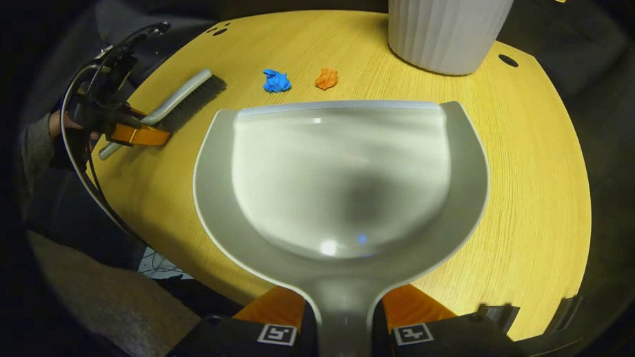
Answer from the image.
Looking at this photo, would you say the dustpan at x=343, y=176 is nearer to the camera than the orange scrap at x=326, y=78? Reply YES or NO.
YES
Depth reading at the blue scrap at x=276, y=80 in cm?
About 30.1 cm
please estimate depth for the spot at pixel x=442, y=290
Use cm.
About 16.5 cm
